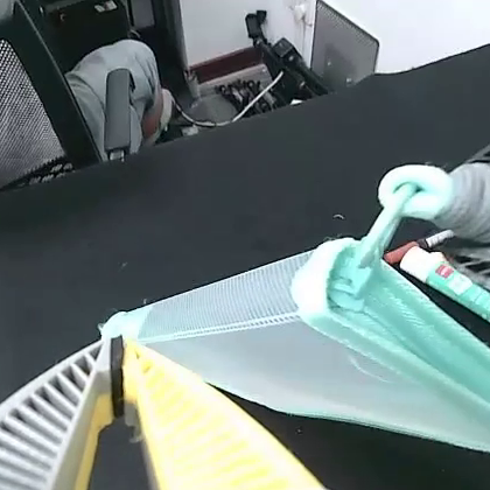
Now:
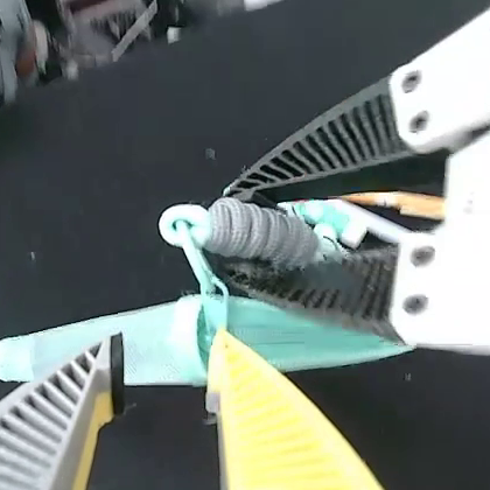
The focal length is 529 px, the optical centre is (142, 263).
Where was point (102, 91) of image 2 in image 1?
[227, 150]
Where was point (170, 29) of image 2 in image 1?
[294, 101]
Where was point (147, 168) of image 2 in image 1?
[267, 228]
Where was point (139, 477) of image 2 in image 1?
out of view
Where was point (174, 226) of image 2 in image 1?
moved
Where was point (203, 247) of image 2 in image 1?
moved
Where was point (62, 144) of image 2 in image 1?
[183, 198]
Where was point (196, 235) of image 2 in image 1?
moved
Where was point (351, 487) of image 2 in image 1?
on the gripper
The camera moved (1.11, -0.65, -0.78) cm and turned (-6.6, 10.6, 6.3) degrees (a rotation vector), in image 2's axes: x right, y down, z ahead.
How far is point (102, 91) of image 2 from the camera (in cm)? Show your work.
Same point in image 1: (227, 150)
Lens distortion: small
Corrected for the turn = (227, 150) rotated by (6.6, -10.6, -6.3) degrees = (113, 82)
Disparity in x = 113 - 102 = 11 px
Pixels from centre = 113 - 142 = -29 px
Depth = (focal length * move right - pixels from centre * move ahead) / disparity = (529 * 1.11 - (-29) * (-0.78)) / 11 = (587.19 - 22.62) / 11 = 564.57 / 11 = 51.3 cm
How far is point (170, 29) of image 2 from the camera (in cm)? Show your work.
Same point in image 1: (294, 101)
Lens distortion: small
Corrected for the turn = (294, 101) rotated by (6.6, -10.6, -6.3) degrees = (175, 27)
Disparity in x = 175 - 170 = 5 px, too small to triangulate
Depth by eye: about 159.8 cm
